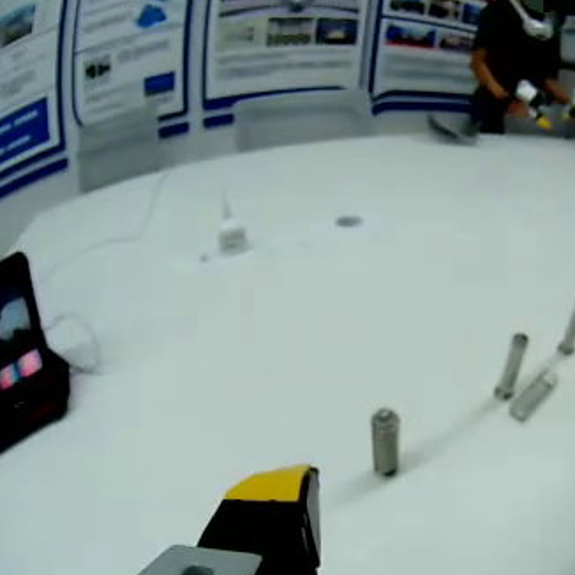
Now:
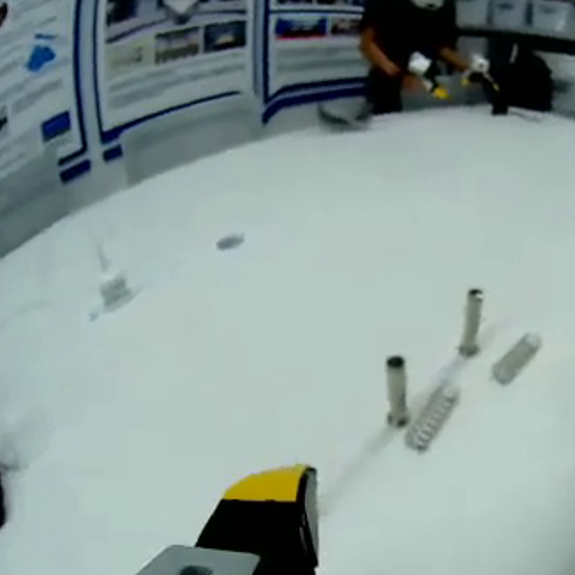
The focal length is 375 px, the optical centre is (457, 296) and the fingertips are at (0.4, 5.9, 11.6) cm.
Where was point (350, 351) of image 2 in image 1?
[452, 338]
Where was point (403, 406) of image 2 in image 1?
[512, 381]
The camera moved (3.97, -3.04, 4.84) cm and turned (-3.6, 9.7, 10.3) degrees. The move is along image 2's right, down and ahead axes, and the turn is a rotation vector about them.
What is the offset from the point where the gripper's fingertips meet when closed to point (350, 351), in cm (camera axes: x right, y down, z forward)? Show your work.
In image 1: (452, 338)
Lens distortion: too large to triangulate
Depth ≈ 29.2 cm
Right of the camera ≈ -8.7 cm
Down from the camera ≈ 4.5 cm
Offset = (right, down, depth) - fingertips = (-8.7, 4.5, 29.2) - (0.4, 5.9, 11.6) = (-9.1, -1.4, 17.6) cm
Between the fingers? no
